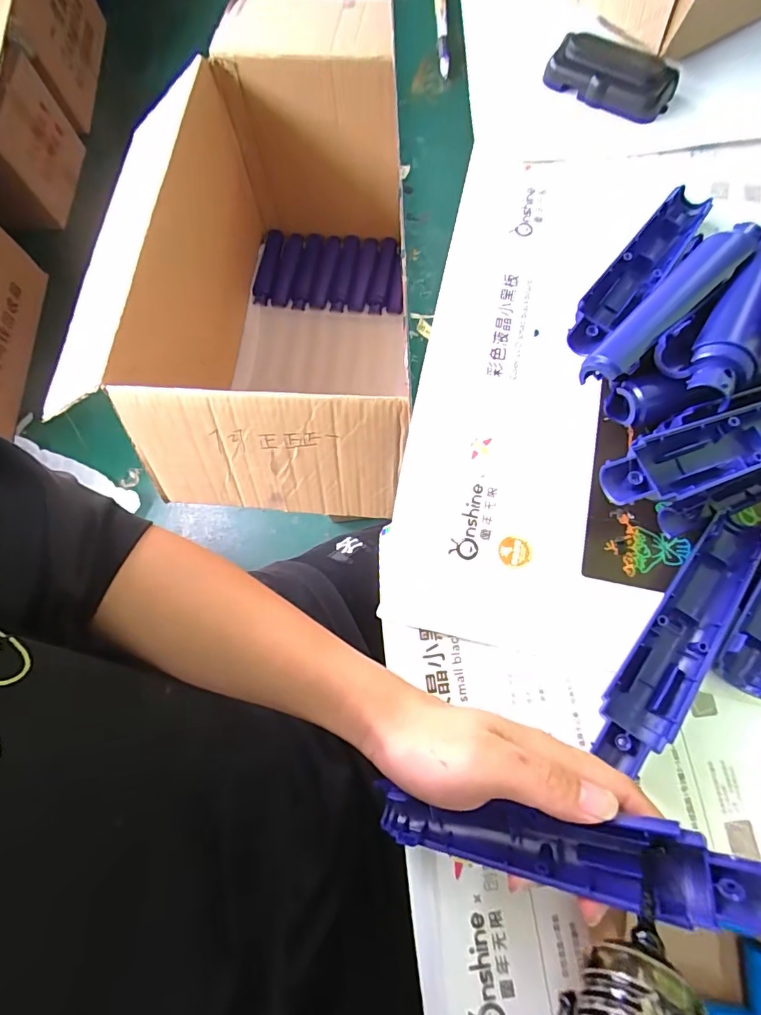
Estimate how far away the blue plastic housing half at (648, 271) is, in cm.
35.8
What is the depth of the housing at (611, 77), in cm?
41.6
